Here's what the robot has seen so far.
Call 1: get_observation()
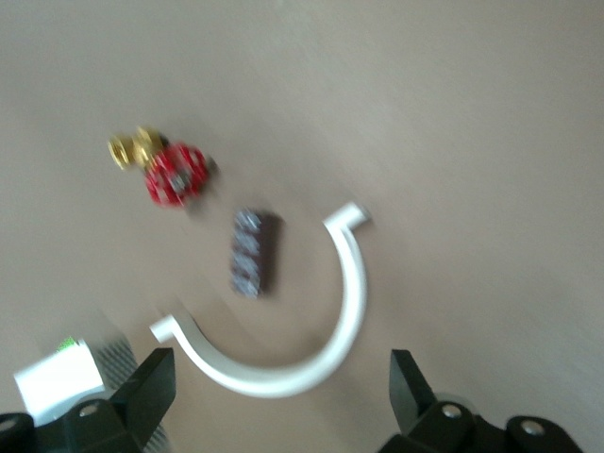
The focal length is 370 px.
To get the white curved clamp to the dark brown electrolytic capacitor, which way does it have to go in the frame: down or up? up
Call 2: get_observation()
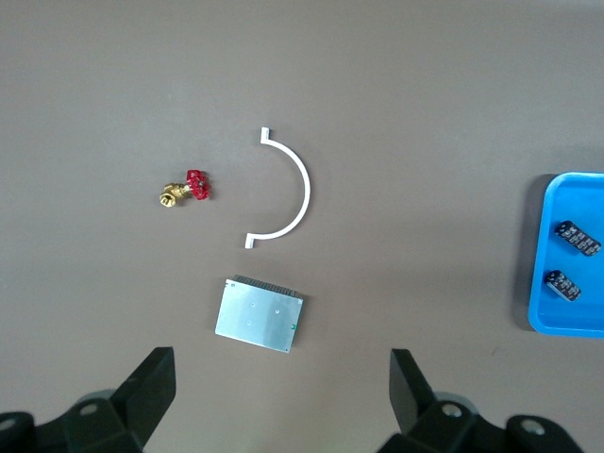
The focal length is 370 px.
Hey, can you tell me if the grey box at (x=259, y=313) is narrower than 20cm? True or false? True.
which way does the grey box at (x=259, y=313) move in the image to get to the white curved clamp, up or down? up
